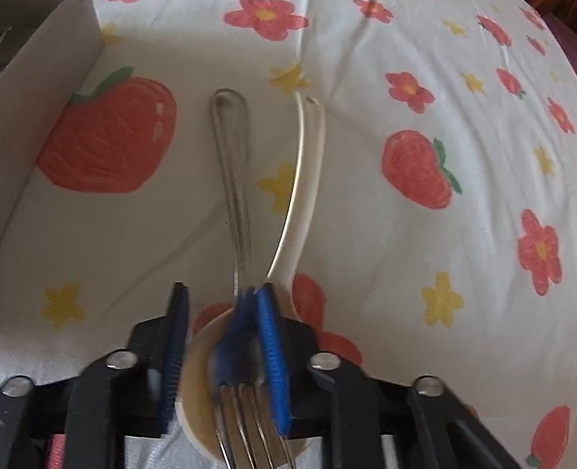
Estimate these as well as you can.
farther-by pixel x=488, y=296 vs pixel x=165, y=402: 3.7 in.
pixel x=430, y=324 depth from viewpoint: 6.0 in.
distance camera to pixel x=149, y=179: 5.8 in.
